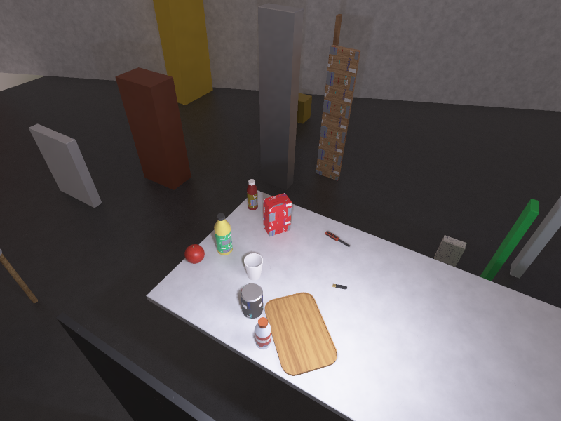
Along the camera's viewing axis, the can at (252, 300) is 3.7 feet out.
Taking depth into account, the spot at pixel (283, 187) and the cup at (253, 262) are 5.6 feet apart.
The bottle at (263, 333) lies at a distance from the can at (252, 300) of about 0.4 feet.
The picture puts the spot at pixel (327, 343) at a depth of 3.7 feet.
